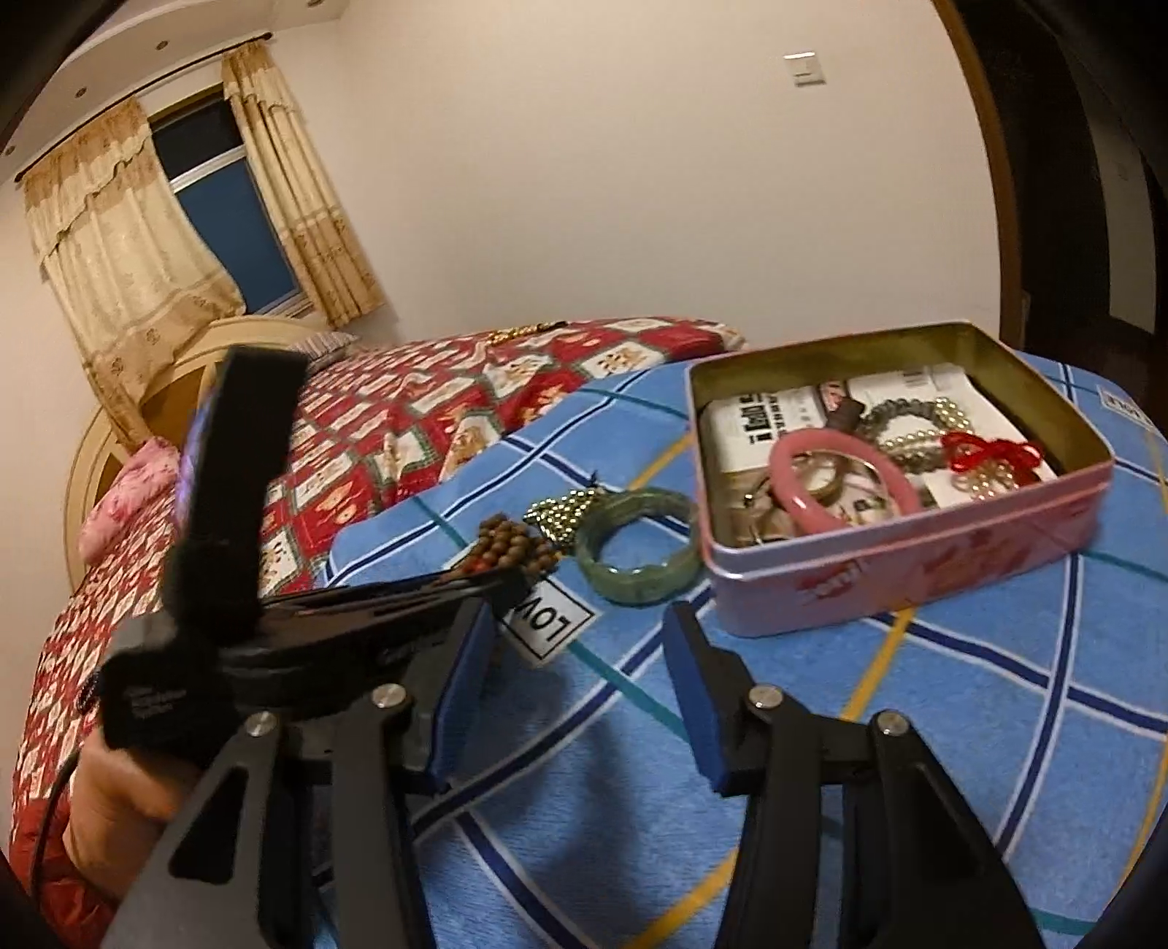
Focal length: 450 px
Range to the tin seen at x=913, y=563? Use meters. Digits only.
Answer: 0.121
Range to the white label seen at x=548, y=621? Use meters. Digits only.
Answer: 0.197
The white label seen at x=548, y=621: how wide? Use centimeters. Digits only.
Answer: 3.4
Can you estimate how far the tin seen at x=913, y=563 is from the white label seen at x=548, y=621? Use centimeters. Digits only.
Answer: 15.4
